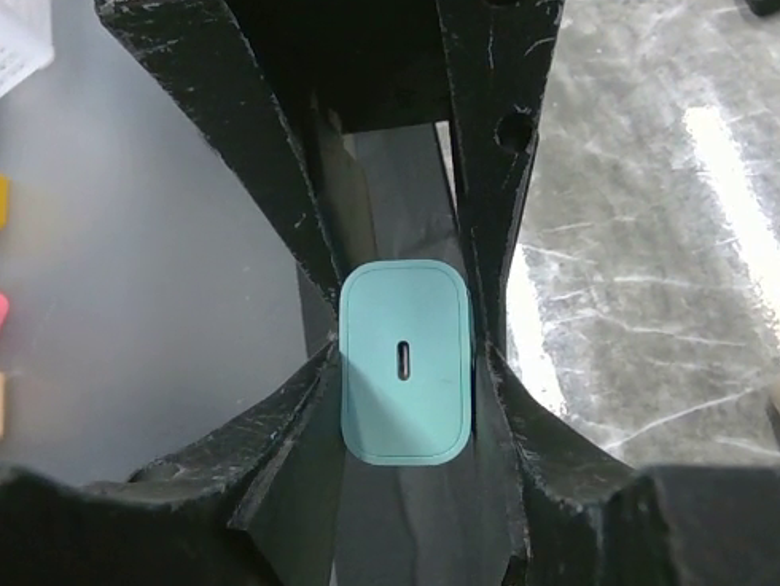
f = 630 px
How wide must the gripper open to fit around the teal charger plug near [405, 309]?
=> 2.7 cm
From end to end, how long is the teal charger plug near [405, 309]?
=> 4.2 cm
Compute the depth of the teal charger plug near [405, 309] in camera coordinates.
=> 13.3 cm
